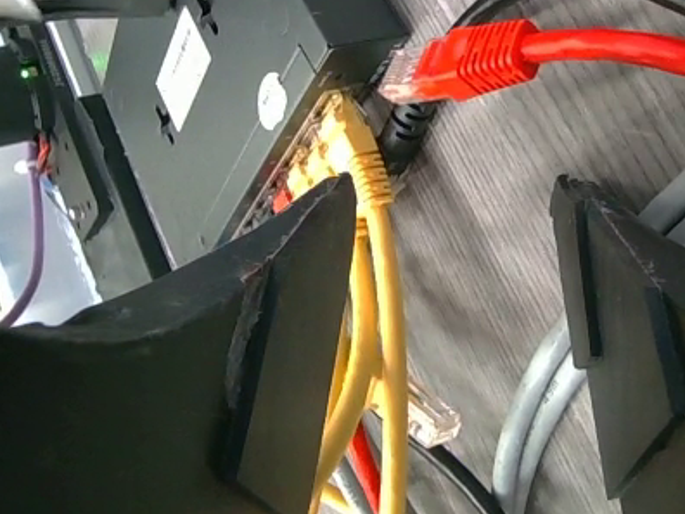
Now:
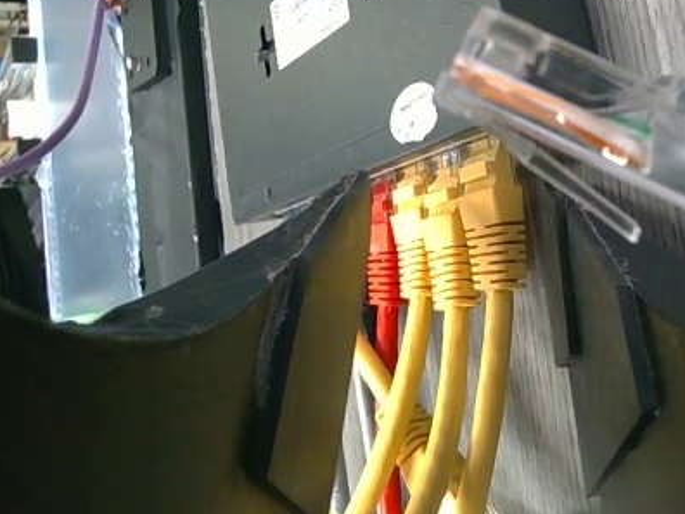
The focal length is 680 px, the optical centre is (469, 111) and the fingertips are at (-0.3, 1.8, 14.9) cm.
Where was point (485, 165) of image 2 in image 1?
[335, 117]
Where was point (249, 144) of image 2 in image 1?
[177, 206]
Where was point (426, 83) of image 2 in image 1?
[272, 73]
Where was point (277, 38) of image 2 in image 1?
[169, 108]
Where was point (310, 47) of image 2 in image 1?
[193, 98]
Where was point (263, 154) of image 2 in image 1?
[189, 208]
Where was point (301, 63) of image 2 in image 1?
[191, 115]
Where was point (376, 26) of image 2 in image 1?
[229, 53]
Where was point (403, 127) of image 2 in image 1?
[269, 116]
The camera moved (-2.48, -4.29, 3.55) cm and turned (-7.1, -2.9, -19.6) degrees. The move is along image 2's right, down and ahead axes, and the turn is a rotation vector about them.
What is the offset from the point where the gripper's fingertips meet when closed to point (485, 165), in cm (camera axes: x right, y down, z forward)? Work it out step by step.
Match in image 1: (335, 117)
Lens distortion: small
Corrected for the turn = (335, 117) rotated by (7.1, 2.9, 19.6) degrees = (389, -5)
Shift in y = -5 - 165 = -170 px
Pixels from centre = -5 - 111 = -116 px
Depth = (focal length * move down - pixels from centre * move ahead) / shift = (680 * (-4.29) - (-116) * 3.55) / (-170) = (-2917.2 - (-411.8)) / (-170) = -2505.4 / (-170) = 14.7 cm
Right of the camera = (x - centre x) * depth / focal length = (485 - 469) * 14.7 / 680 = 0.3 cm
Down from the camera = (y - centre y) * depth / focal length = (165 - 111) * 14.7 / 680 = 1.2 cm
Offset = (right, down, depth) - fingertips = (0.3, 1.2, 14.7) - (-0.3, 1.8, 14.9) = (0.6, -0.6, -0.2) cm
If I closed now, would that point be between the fingertips? yes
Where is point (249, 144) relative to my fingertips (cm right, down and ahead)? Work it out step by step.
Match in image 1: (177, 206)
Lens distortion: small
Corrected for the turn = (177, 206) rotated by (7.1, 2.9, 19.6) degrees = (216, 26)
Shift in y = 26 - 144 = -118 px
Pixels from centre = 26 - 111 = -85 px
Depth = (focal length * move down - pixels from centre * move ahead) / shift = (680 * (-4.29) - (-85) * 3.55) / (-118) = (-2917.2 - (-301.75)) / (-118) = -2615.45 / (-118) = 22.2 cm
Right of the camera = (x - centre x) * depth / focal length = (249 - 469) * 22.2 / 680 = -7.2 cm
Down from the camera = (y - centre y) * depth / focal length = (144 - 111) * 22.2 / 680 = 1.1 cm
Offset = (right, down, depth) - fingertips = (-7.2, 1.1, 22.2) - (-0.3, 1.8, 14.9) = (-6.9, -0.7, 7.3) cm
If I closed now, would that point be between the fingertips? no
